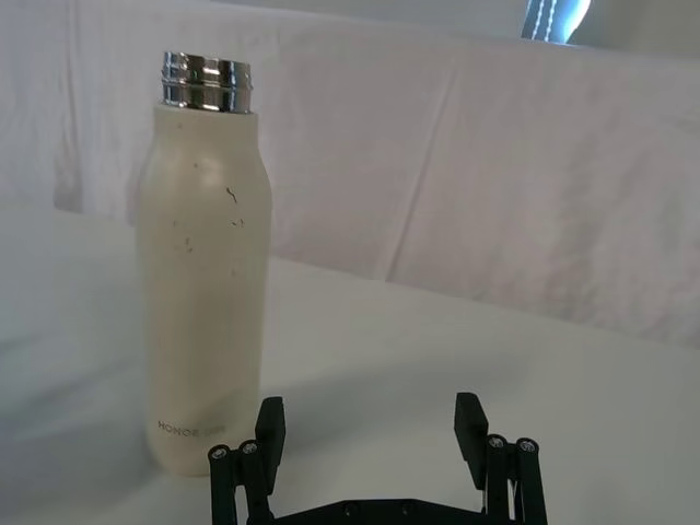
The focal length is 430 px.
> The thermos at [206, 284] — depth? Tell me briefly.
Measured from the camera, the thermos at [206, 284] is 20.7 cm away.
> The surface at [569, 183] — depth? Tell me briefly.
Measured from the camera, the surface at [569, 183] is 52.5 cm away.
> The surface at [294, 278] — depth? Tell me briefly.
Measured from the camera, the surface at [294, 278] is 53.5 cm away.
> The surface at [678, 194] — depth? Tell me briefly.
Measured from the camera, the surface at [678, 194] is 51.0 cm away.
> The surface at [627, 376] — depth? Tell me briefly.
Measured from the camera, the surface at [627, 376] is 42.3 cm away.
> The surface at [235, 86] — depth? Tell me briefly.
Measured from the camera, the surface at [235, 86] is 19.3 cm away.
